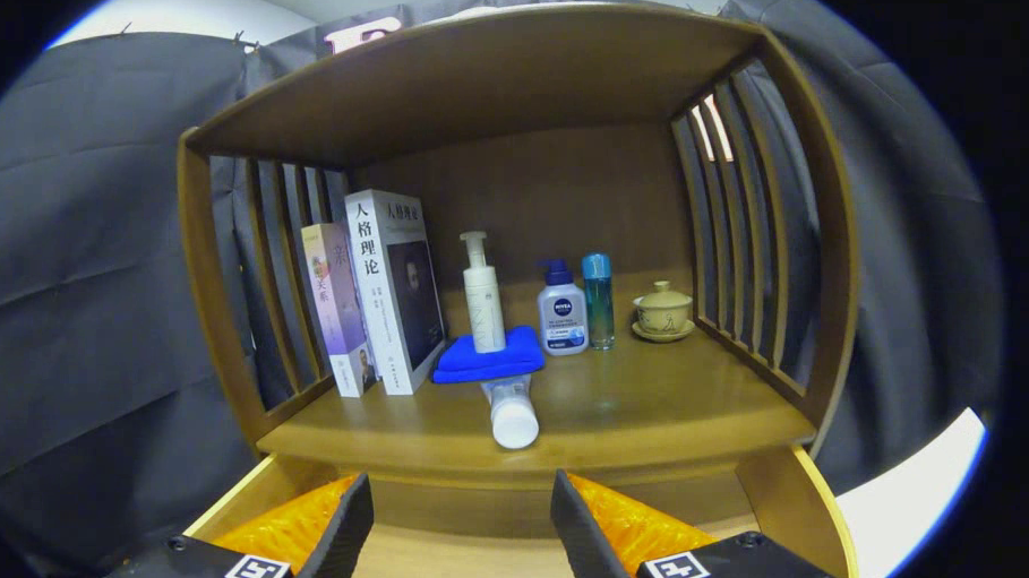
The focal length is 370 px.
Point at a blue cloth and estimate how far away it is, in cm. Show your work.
Position in the image: (489, 361)
Edge pixels: (437, 365), (537, 347)
Span in the image = √((537 − 437)² + (365 − 347)²) = 102 px
Actual span ≈ 12.6 cm
Depth = focal length × actual span ÷ span in the image = 370 × 12.6 ÷ 102 = 45.7 cm
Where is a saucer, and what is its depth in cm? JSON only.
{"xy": [665, 337], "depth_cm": 44.4}
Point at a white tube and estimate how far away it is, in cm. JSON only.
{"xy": [512, 413], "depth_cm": 27.7}
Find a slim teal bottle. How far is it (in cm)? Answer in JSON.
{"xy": [599, 300], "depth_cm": 45.1}
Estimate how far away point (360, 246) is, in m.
0.388
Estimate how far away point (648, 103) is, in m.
0.352
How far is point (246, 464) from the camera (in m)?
0.806
